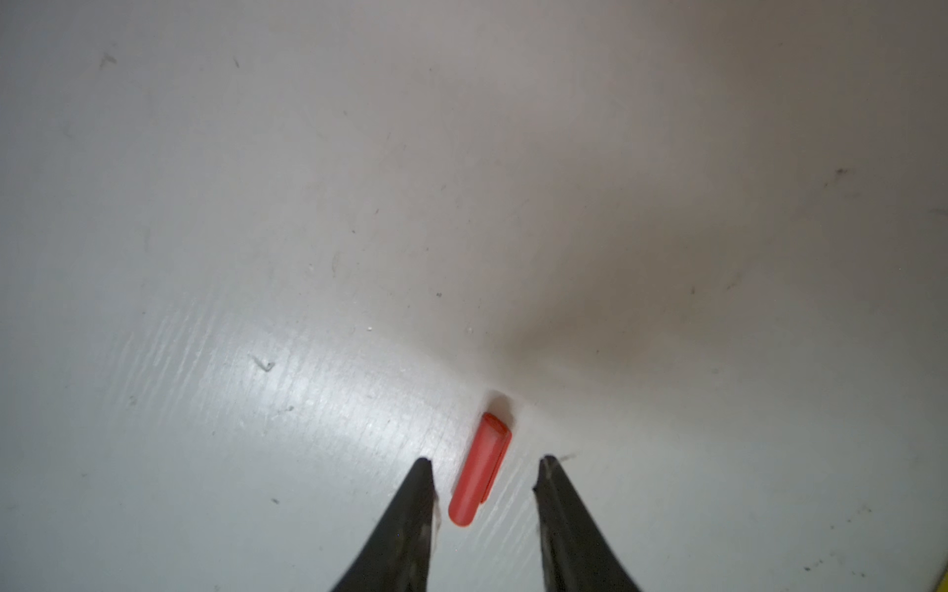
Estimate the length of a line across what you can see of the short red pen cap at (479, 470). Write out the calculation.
Physical span ≈ 4.3 cm
Edges: (459, 526), (499, 419)
Span in the image = √((499 - 459)² + (526 - 419)²) = 114 px
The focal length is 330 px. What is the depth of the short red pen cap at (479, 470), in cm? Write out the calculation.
Distance = focal length × physical span / span in the image = 330 × 4.3 / 114 = 12.4 cm
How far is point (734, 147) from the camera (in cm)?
12.2
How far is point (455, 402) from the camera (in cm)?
13.1
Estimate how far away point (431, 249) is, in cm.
12.1
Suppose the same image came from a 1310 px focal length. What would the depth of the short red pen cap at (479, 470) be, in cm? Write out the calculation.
Distance = focal length × physical span / span in the image = 1310 × 4.3 / 114 = 49.4 cm
